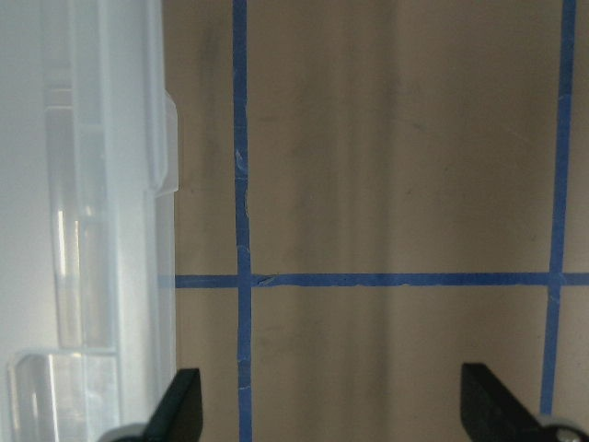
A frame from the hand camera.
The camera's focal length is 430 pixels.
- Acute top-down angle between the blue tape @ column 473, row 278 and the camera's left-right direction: 0 degrees
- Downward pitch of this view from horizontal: 84 degrees
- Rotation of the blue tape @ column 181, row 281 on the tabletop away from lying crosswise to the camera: 0 degrees
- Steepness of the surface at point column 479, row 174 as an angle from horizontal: 0 degrees
